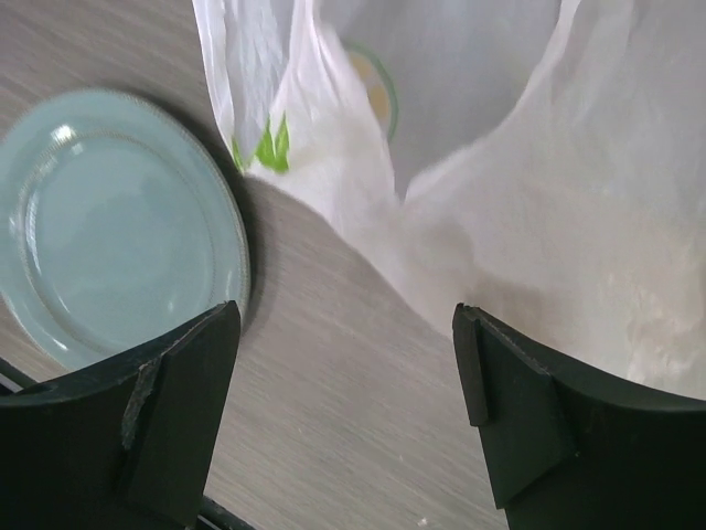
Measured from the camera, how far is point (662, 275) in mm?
132

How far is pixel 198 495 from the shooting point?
114 mm

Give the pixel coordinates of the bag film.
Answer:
(496, 189)

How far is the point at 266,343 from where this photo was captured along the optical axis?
310 mm

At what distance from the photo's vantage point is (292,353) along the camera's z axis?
12.07 inches

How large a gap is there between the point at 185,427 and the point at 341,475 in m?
0.246

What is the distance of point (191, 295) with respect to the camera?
307mm

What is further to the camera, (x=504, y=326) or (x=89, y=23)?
(x=89, y=23)

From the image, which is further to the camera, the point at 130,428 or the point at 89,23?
the point at 89,23

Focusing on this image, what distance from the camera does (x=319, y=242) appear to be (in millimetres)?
283

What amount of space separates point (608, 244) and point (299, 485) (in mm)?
291

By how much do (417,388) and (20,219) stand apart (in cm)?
32.1

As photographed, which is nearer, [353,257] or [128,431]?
[128,431]

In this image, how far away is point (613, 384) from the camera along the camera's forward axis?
8.1cm

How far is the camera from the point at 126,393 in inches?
3.06

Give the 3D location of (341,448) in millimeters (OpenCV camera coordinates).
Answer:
(-10, 135, 314)

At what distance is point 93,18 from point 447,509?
1.364 feet

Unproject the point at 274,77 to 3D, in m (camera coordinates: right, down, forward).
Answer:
(-0.038, -0.087, 0.200)
